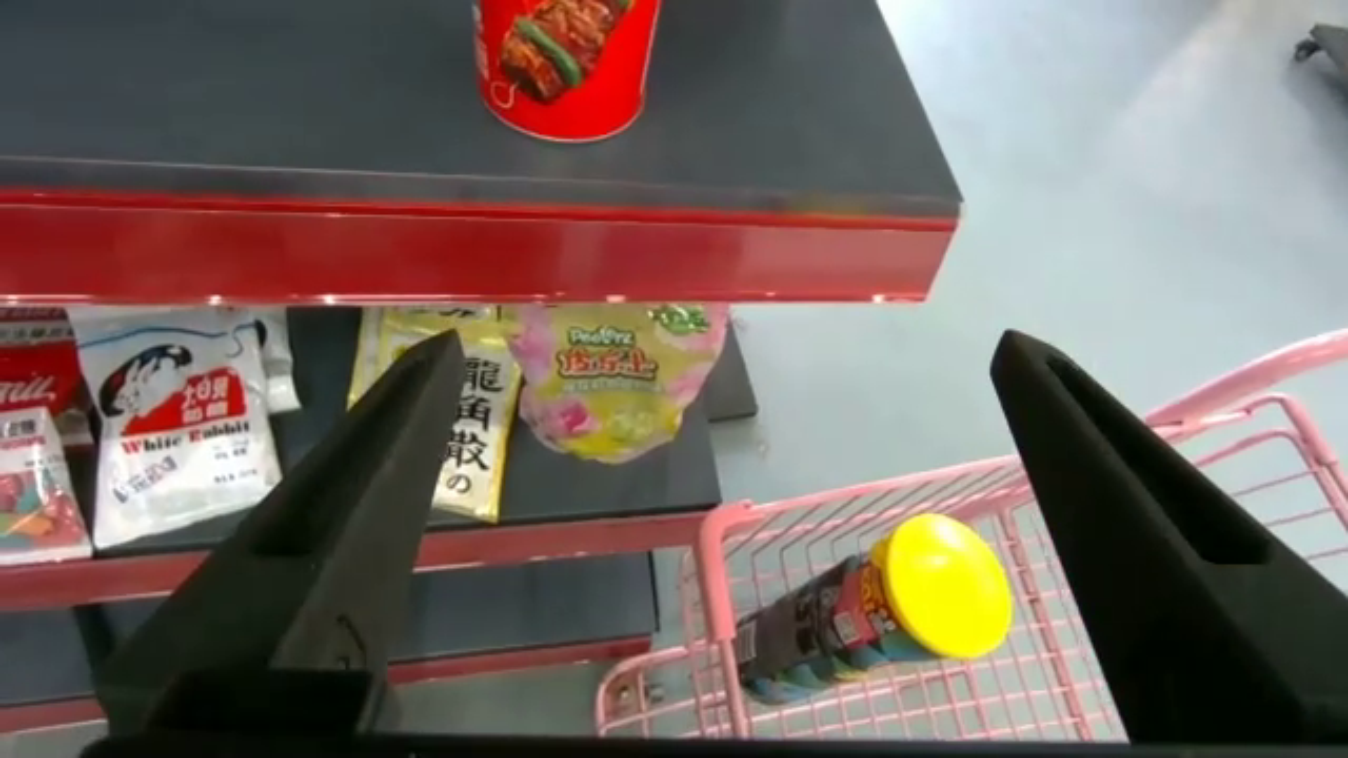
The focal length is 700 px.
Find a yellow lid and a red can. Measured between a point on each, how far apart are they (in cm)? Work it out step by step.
Yellow lid: pixel (948, 590), depth ≈ 32.8 cm
Red can: pixel (563, 49), depth ≈ 21.9 cm
Gap across the image ≈ 26.2 cm
Depth gap = 32.8 - 21.9 = 10.9 cm
Straight-line distance = sqrt(gap across the image^2 + depth gap^2) = sqrt(26.2^2 + 10.9^2) = 28.4 cm
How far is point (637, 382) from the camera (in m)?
0.559
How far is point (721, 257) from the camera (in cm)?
27.2
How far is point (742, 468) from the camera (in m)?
1.253
